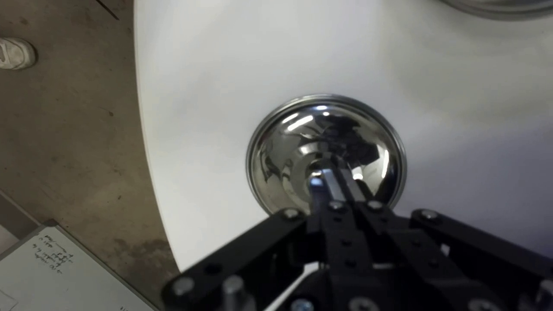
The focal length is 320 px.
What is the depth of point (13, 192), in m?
1.362
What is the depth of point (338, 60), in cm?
17.3
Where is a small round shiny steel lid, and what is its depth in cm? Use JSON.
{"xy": [323, 126], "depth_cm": 18.3}
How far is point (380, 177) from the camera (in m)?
0.187
